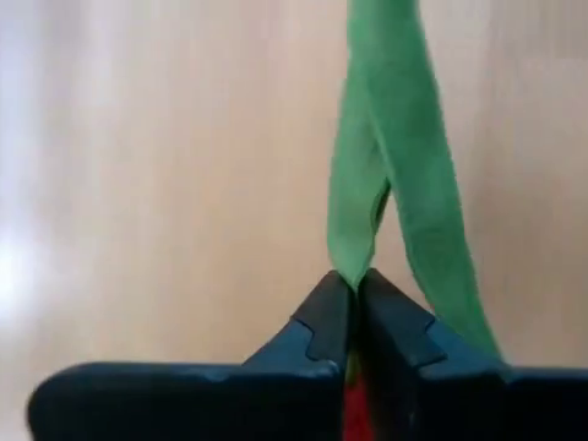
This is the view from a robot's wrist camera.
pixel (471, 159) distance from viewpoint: 0.16 m
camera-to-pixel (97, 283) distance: 0.25 m
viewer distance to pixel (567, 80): 0.15 m
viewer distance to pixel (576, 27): 0.15 m
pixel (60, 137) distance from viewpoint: 0.26 m
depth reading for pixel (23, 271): 0.28 m
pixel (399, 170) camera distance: 0.10 m
